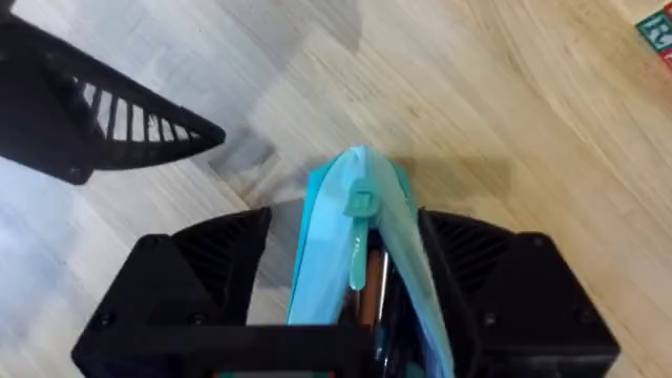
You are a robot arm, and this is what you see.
Along the camera's viewing axis, the spot at pixel (301,221) is 288 millimetres out.
The actual distance between the light-blue bag at pixel (352,263) and the spot at pixel (301,221) is close to 93 millimetres.
The distance between the lens and the light-blue bag at pixel (352,263) is 203 millimetres.
A straight line from the spot at pixel (23,339) to the spot at pixel (462,61) would be 408 millimetres long.
The camera's distance to the spot at pixel (349,45) comes out to 303 millimetres.
In this image, the depth of the spot at pixel (263,278) is roughly 301 millimetres.
From the viewpoint of this photo, the spot at pixel (462,61) is 303 millimetres away.
